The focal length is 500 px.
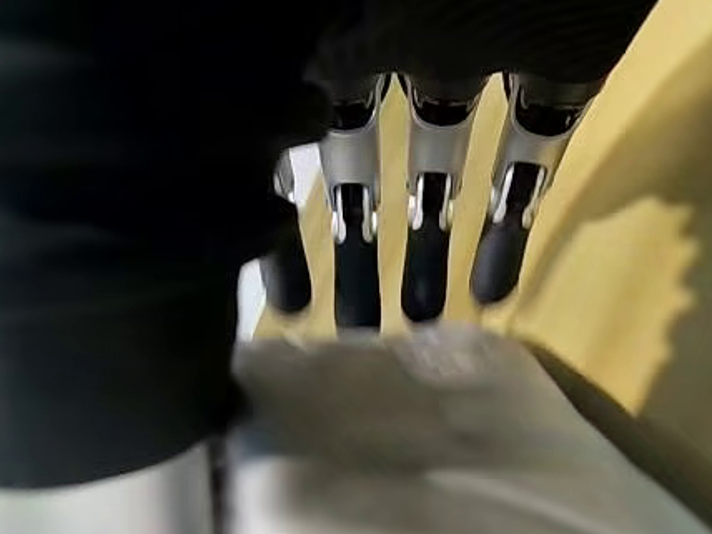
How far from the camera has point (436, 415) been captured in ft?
0.309

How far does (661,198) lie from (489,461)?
7.0 cm

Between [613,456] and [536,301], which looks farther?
[536,301]

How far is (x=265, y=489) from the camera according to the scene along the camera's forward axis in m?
0.074

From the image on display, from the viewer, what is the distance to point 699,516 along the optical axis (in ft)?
0.293

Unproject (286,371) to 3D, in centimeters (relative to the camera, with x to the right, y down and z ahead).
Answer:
(-1.3, 1.9, 9.3)

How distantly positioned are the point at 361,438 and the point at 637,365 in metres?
0.067

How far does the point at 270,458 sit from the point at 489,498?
0.036 metres

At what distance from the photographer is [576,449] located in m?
0.092

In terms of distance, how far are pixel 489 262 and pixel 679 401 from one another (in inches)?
2.18

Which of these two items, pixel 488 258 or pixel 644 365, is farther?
pixel 488 258

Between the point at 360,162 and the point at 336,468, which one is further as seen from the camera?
the point at 360,162

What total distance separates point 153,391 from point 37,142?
0.092 ft

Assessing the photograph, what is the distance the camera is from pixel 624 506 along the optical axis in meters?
0.081

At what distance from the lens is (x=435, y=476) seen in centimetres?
8.3

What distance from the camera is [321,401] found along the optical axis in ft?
0.293

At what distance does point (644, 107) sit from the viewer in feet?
0.378

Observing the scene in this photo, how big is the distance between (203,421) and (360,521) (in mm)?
27

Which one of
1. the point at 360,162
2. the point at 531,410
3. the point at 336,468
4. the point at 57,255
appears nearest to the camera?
the point at 57,255

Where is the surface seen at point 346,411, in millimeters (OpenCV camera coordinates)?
(-1, 26, 89)

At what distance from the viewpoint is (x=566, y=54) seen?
70mm

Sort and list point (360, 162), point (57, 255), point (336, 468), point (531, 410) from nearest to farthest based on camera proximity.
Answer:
point (57, 255)
point (336, 468)
point (531, 410)
point (360, 162)

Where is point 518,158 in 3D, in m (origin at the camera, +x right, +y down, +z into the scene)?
(0.037, -0.025, 0.112)
